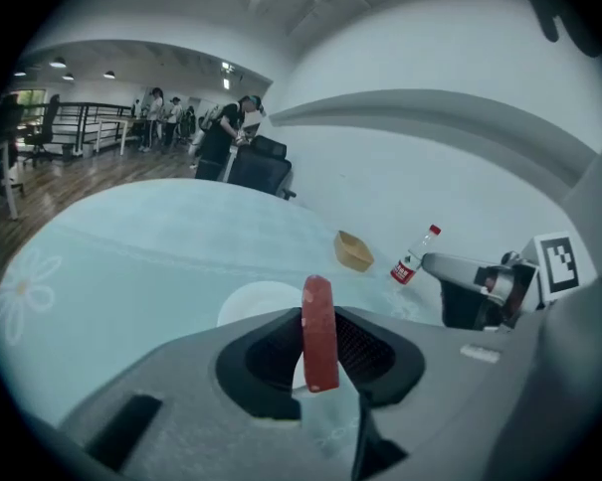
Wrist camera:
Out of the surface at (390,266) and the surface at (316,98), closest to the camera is the surface at (390,266).
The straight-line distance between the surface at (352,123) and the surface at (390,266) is 97cm.
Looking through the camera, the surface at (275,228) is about 44cm away.
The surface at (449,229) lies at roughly 42cm from the camera.
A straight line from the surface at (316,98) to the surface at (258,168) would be 79cm long.
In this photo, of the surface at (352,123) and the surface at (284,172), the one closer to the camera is the surface at (352,123).
